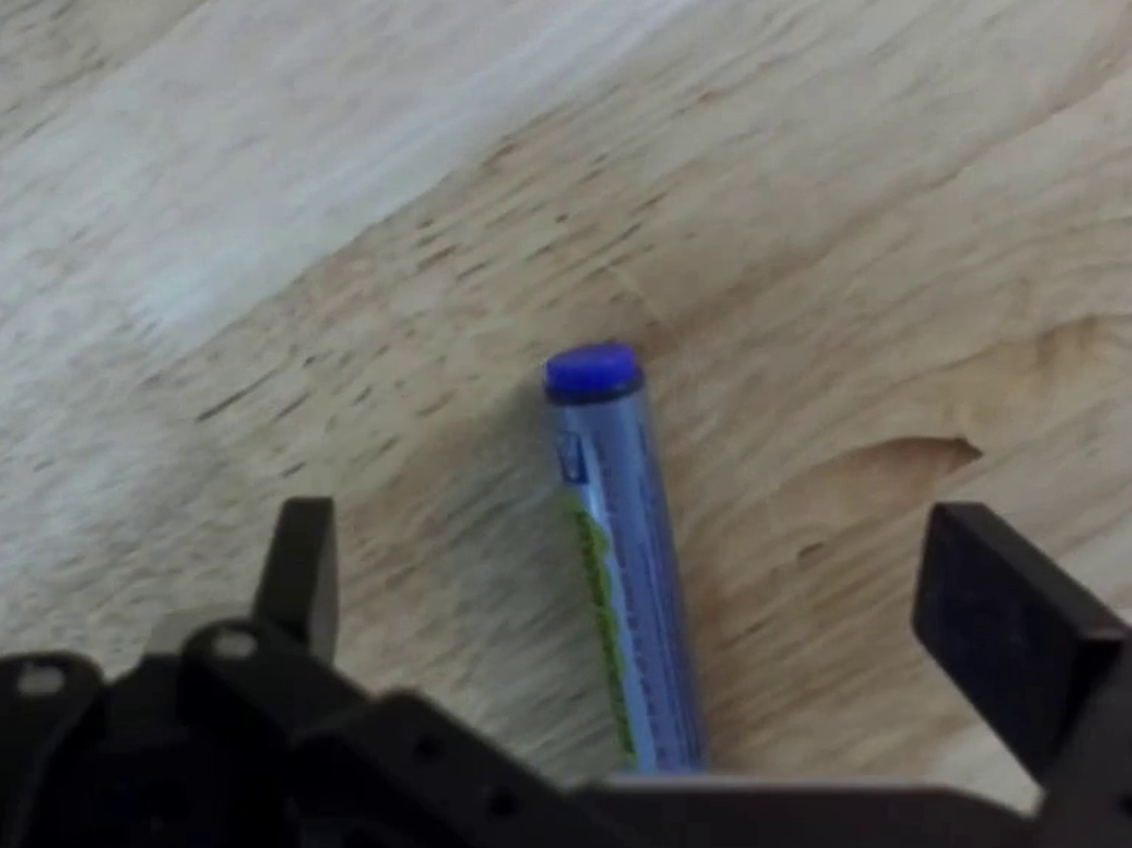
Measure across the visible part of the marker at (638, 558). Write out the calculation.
Actual size ≈ 1.7 cm
Edges: (586, 568), (675, 552)
Apparent size = sqrt((675 - 586)^2 + (568 - 552)^2) = 90 px
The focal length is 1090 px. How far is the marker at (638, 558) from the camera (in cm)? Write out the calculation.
Distance from the camera = focal length * actual size / apparent size = 1090 * 1.7 / 90 = 20.6 cm
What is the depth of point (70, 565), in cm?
23.1
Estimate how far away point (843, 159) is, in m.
0.202
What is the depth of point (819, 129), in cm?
20.1
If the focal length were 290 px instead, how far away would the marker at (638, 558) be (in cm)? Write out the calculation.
Distance from the camera = focal length * actual size / apparent size = 290 * 1.7 / 90 = 5.5 cm
